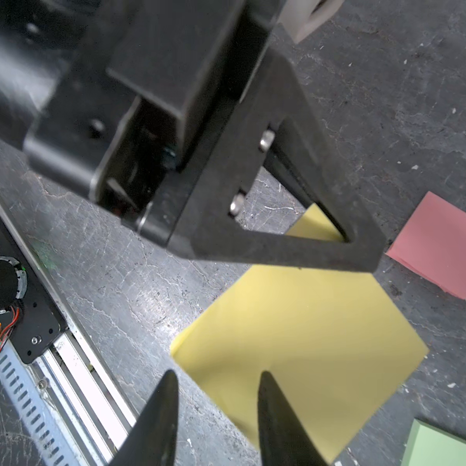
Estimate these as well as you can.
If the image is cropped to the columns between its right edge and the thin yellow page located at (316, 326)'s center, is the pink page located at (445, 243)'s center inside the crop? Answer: Yes.
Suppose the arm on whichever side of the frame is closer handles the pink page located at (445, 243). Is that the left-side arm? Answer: No.
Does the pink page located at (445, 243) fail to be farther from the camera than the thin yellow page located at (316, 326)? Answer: No.
